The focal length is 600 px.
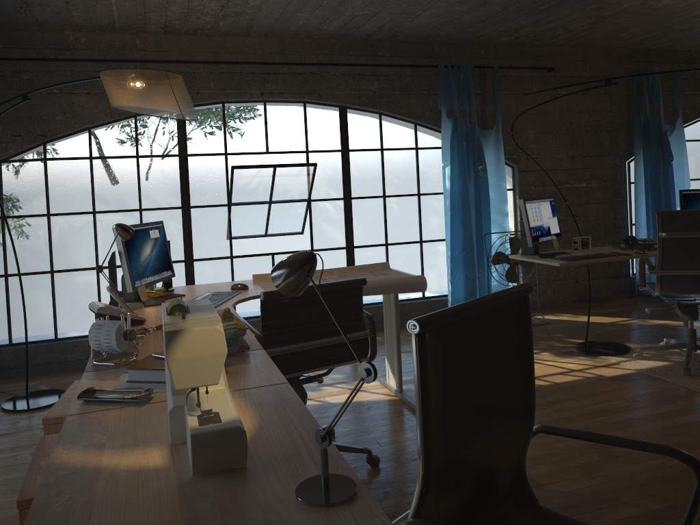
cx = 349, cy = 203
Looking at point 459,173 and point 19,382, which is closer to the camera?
point 19,382

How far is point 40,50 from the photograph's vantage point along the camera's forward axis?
4424 millimetres

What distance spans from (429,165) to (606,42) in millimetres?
11034

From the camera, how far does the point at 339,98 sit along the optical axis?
5137 millimetres

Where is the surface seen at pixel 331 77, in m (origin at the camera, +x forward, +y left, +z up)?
(5.11, 0.16, 1.07)

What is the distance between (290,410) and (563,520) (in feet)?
2.17

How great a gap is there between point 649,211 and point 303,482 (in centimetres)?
577

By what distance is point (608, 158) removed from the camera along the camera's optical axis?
601 centimetres

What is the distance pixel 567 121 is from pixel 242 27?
127 inches

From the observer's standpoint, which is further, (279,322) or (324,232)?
(324,232)

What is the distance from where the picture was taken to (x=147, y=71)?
2.81 metres

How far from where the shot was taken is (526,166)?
18.8ft

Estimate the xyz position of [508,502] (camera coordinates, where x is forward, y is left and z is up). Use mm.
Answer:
(1356, -357, -670)

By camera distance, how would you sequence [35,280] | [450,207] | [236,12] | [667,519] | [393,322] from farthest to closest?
[35,280], [450,207], [236,12], [393,322], [667,519]

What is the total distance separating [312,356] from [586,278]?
425 centimetres

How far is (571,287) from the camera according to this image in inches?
232

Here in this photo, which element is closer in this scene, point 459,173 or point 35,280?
point 459,173

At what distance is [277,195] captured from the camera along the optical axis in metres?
17.7

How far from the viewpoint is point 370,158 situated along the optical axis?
693 inches

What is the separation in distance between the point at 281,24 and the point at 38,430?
313cm

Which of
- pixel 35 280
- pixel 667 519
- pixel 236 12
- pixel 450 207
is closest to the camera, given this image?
pixel 667 519

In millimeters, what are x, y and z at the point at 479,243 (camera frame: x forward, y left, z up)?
(5287, -1135, -343)

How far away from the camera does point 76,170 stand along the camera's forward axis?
785 inches
